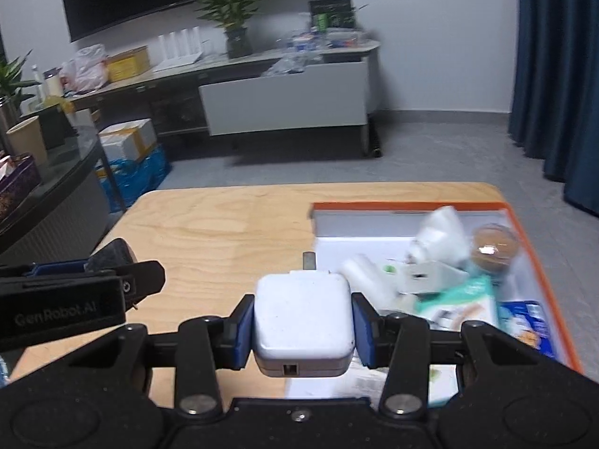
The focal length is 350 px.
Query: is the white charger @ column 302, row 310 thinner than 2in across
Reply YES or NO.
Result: YES
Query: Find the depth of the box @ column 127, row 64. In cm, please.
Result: Around 142.2cm
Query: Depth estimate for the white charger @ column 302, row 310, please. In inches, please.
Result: Around 4.6in
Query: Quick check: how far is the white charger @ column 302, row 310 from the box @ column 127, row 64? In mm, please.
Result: Around 1725mm
